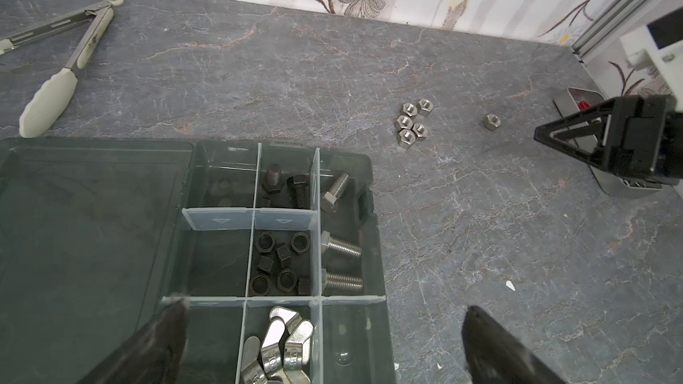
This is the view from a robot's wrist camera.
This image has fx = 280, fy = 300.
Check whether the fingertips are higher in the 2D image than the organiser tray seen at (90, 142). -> No
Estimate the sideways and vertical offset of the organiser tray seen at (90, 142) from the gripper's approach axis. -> 26.8 cm left, 4.0 cm down
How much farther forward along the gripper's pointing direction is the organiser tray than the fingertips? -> About 23.7 cm
